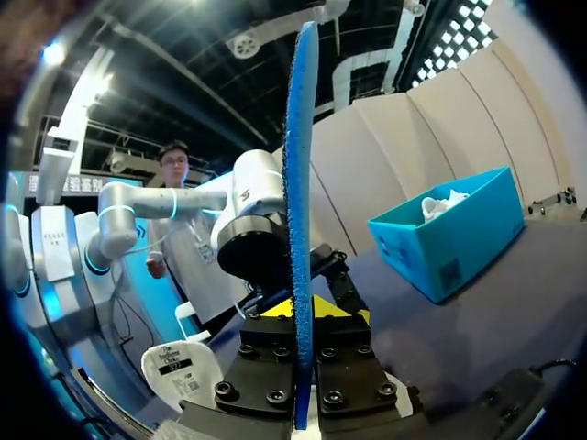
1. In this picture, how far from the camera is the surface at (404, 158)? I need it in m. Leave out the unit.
1.593
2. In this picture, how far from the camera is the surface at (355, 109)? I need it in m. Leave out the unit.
1.612
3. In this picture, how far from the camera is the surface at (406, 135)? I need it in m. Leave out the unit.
1.606
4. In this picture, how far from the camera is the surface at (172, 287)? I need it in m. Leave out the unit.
2.145
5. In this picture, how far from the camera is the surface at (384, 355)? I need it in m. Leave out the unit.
0.212
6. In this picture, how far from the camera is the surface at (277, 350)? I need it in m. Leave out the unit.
0.066
